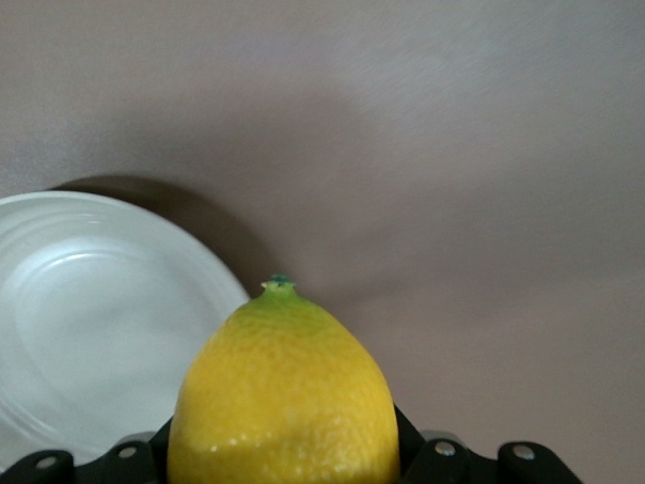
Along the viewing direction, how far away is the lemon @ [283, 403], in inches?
3.7 inches.

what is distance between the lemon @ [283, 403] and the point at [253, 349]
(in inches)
0.7 inches.

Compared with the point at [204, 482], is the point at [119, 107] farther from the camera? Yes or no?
Yes.

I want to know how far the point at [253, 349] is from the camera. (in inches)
4.2 inches.

